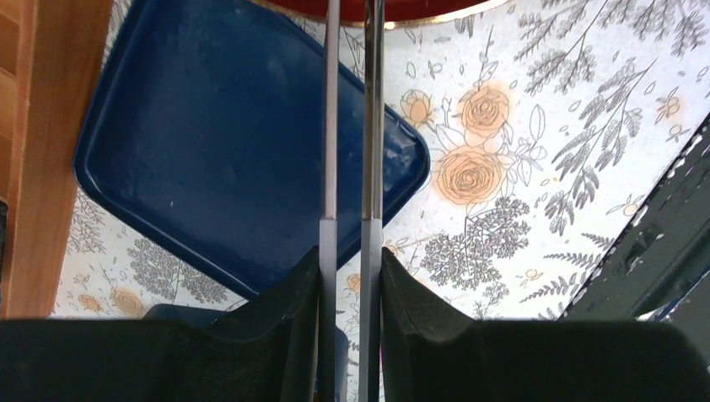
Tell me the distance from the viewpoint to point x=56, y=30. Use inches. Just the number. 7.0
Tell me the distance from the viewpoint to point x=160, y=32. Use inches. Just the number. 8.1
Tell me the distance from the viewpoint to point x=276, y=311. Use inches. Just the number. 3.2
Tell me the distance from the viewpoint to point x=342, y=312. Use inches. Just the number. 11.7
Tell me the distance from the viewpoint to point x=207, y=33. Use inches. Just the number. 8.0
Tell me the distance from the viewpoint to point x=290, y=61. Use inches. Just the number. 8.1
